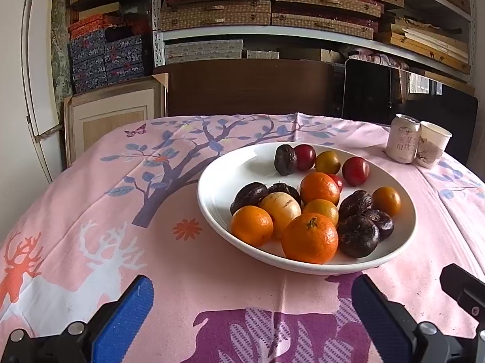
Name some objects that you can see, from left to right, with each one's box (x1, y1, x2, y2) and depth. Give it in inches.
1. white plate: [197, 142, 417, 275]; 11.4 in
2. cream striped fruit: [259, 192, 302, 240]; 8.3 in
3. red patterned box: [272, 5, 378, 33]; 34.6 in
4. red cherry tomato: [294, 144, 316, 171]; 13.1 in
5. red cherry tomato: [342, 157, 370, 187]; 11.9 in
6. white paper cup: [415, 121, 452, 168]; 14.1 in

